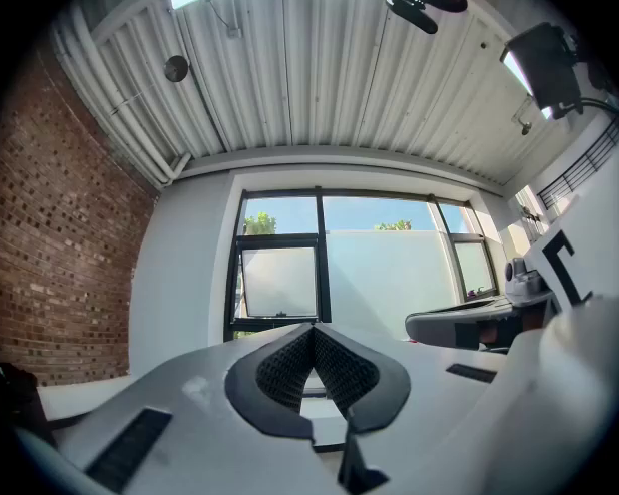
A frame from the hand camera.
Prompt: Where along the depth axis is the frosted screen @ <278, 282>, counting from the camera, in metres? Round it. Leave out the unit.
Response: 1.63

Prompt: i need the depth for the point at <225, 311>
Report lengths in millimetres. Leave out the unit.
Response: 1240

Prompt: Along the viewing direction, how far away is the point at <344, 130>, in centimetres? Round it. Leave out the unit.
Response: 137

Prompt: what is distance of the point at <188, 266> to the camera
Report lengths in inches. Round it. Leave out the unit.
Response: 45

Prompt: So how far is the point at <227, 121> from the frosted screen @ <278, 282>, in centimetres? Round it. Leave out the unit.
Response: 180

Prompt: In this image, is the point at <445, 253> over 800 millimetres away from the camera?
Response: yes

